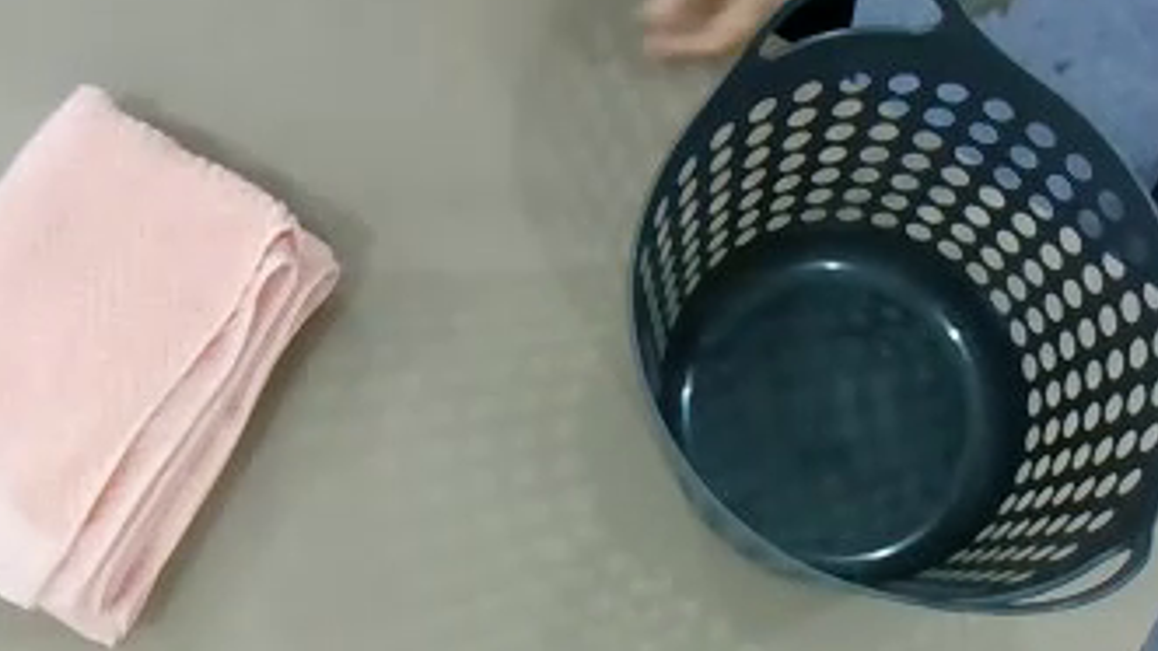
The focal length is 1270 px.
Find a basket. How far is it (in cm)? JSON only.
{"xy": [914, 323], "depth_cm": 71.6}
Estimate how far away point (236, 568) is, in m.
0.66
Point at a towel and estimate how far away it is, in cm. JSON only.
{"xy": [50, 414], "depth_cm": 60.3}
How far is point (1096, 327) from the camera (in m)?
0.60
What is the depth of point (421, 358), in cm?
68.7
